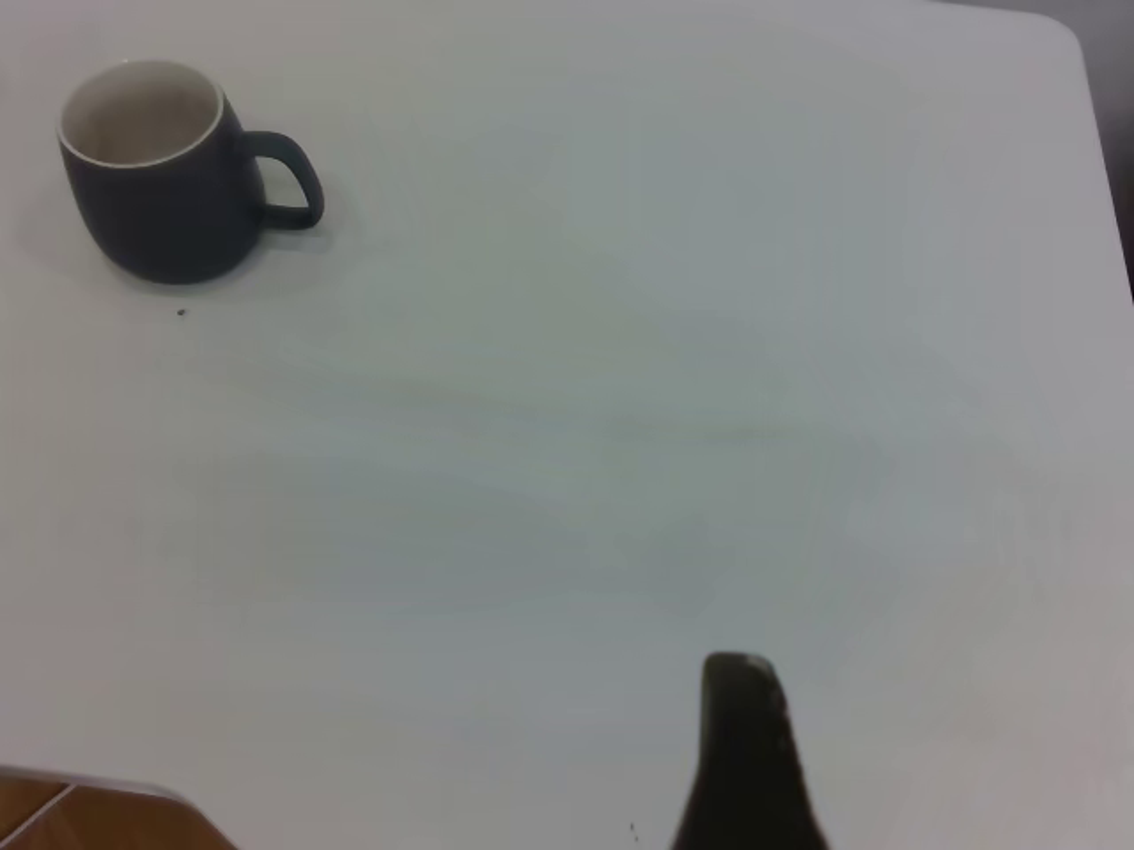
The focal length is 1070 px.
camera depth of the grey cup: 51.5 centimetres
the grey cup width, estimated: 9.3 centimetres
